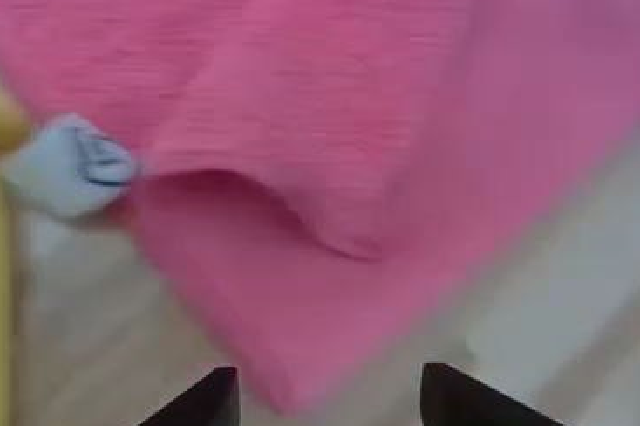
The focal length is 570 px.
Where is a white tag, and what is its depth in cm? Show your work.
Position in the image: (70, 170)
Edges: (28, 201), (110, 138)
Apparent size = sqrt((110 - 28)^2 + (201 - 138)^2) = 103 px
True size: about 2.4 cm
Distance = focal length * true size / apparent size = 570 * 2.4 / 103 = 13.3 cm
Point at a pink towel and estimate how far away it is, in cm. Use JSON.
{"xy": [337, 198], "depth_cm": 14.0}
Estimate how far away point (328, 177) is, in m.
0.138
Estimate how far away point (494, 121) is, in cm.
17.1
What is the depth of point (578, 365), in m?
0.173
